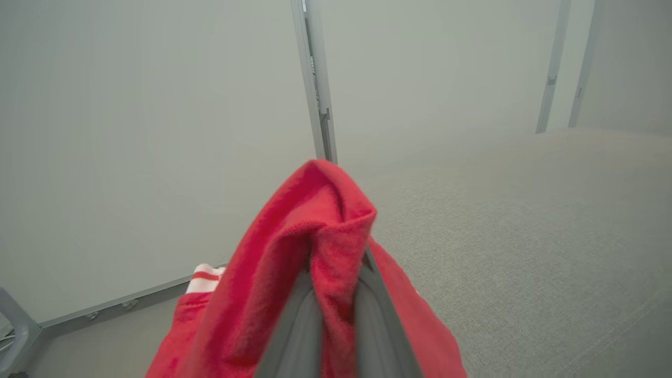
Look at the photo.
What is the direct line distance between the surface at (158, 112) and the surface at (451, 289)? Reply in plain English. The surface at (158, 112) and the surface at (451, 289) are 734 mm apart.
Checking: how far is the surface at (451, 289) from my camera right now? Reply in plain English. The depth of the surface at (451, 289) is 252 mm.
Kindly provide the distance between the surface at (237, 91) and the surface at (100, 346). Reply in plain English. The straight-line distance between the surface at (237, 91) and the surface at (100, 346) is 798 mm.
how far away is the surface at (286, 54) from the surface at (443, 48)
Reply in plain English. The surface at (286, 54) lies at a distance from the surface at (443, 48) of about 550 mm.
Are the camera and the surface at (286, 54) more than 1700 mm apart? No
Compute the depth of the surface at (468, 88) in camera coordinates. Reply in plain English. By my estimate, the surface at (468, 88) is 983 mm from the camera.
